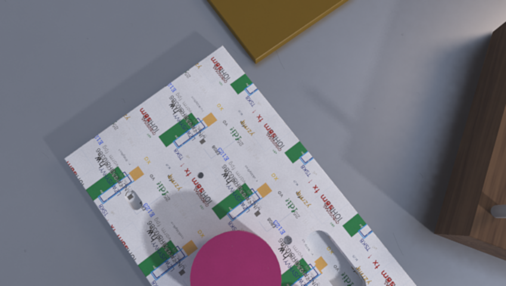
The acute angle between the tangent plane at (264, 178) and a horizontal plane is 0 degrees.
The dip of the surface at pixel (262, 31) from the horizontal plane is 0 degrees.
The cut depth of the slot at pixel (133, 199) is 0.2 inches.
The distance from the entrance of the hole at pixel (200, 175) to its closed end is 0.2 inches.
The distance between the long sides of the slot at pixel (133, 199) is 0.3 inches.
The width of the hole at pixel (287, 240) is 0.2 inches.
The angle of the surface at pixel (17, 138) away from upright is 90 degrees.
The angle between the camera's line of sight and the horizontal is 79 degrees.
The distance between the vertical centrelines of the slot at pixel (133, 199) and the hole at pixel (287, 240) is 4.2 inches.
